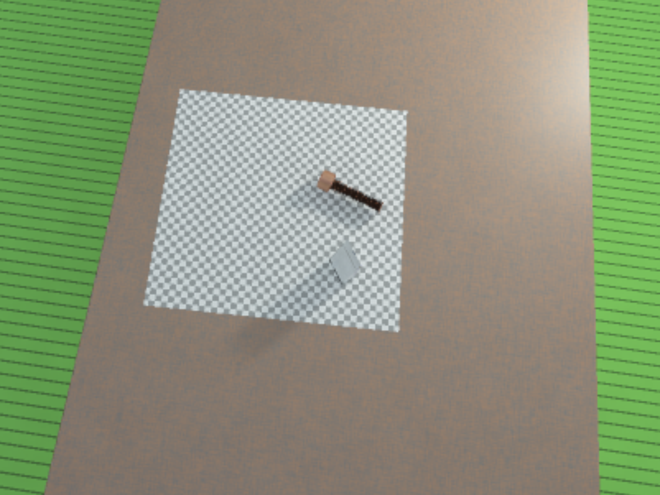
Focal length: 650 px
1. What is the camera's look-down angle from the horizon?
74 degrees
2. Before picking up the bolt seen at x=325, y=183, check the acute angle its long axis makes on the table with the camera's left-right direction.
26 degrees
